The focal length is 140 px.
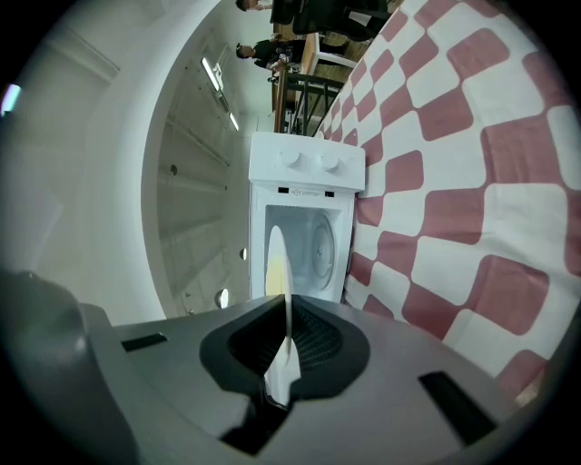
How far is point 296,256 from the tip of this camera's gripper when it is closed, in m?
0.482

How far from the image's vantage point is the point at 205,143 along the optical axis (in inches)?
139.08

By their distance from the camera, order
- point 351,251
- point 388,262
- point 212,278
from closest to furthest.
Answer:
point 388,262, point 351,251, point 212,278

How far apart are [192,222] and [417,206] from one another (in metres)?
4.778

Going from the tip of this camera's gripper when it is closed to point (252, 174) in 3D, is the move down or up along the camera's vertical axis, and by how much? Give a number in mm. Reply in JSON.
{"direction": "up", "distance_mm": 154}

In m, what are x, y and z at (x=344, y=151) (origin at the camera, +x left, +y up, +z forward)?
(-0.110, 0.163, 0.252)

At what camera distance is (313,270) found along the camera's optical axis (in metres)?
0.498

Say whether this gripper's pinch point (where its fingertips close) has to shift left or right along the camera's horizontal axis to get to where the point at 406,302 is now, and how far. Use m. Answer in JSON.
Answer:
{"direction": "right", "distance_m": 0.187}

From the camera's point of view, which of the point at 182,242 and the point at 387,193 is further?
the point at 182,242

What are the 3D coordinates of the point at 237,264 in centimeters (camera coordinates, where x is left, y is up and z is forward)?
(244.0, -159.6, 585.7)

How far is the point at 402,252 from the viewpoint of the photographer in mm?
186

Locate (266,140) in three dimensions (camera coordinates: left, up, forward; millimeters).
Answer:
(47, 169, 231)

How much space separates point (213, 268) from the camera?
485.0 cm

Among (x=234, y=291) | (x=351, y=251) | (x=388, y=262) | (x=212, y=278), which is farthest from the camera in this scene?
(x=234, y=291)

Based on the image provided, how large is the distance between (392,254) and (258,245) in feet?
0.866

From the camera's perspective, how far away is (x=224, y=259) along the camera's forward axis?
18.808 ft

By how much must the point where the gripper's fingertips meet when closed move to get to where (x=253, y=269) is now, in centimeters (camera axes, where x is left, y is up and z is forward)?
(7.8, -3.7, 19.0)

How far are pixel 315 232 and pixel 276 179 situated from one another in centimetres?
28.1

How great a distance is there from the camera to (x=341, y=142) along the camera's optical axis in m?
0.395

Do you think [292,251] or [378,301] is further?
[292,251]

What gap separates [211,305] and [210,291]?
22.61 inches

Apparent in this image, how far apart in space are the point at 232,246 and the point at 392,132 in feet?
20.716

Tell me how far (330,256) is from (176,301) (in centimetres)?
421.1

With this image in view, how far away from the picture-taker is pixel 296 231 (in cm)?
57.4

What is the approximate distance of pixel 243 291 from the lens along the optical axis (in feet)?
19.476

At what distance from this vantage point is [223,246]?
18.691 feet
